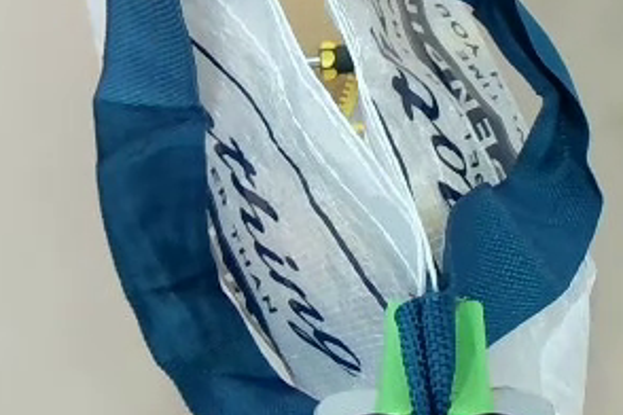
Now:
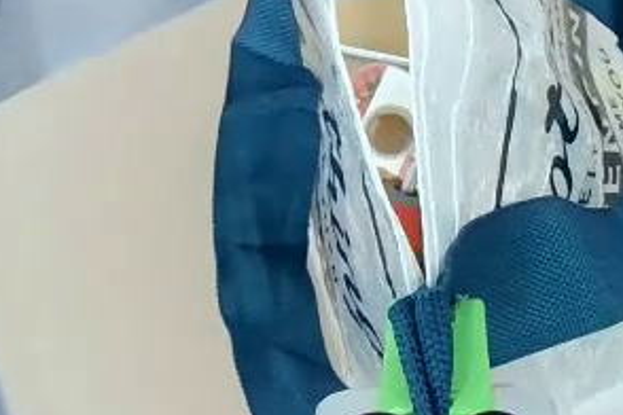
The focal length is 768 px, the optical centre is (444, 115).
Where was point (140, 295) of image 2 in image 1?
out of view
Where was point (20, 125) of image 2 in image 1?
out of view
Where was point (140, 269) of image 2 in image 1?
out of view
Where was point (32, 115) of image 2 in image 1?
out of view
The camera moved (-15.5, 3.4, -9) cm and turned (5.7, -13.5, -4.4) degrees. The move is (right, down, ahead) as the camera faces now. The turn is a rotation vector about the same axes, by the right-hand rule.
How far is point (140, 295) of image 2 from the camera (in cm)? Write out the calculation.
Match in image 1: out of view, so can't triangulate
Estimated depth ≈ 52.5 cm
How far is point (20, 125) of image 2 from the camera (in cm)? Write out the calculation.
Match in image 1: out of view, so can't triangulate
Estimated depth ≈ 56.5 cm
